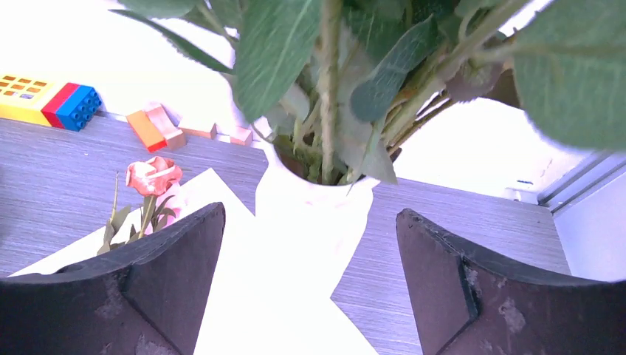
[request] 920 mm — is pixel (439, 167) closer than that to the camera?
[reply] yes
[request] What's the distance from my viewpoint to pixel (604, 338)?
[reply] 48 mm
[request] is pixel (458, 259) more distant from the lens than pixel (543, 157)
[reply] no
